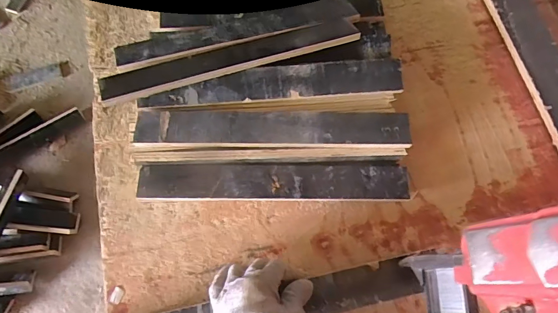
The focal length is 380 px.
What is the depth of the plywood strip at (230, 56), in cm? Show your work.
Endpoints: (100, 94), (356, 27)
Real size: about 37.1 cm
Size in pixels = sqrt((356 - 100)^2 + (94 - 27)^2) = 265 px
Distance = focal length * real size / size in pixels = 380 * 37.1 / 265 = 53.2 cm
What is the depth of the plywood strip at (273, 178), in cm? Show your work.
Endpoints: (137, 180), (409, 182)
Real size: about 37.7 cm
Size in pixels = sqrt((409 - 137)^2 + (182 - 180)^2) = 272 px
Distance = focal length * real size / size in pixels = 380 * 37.7 / 272 = 52.7 cm
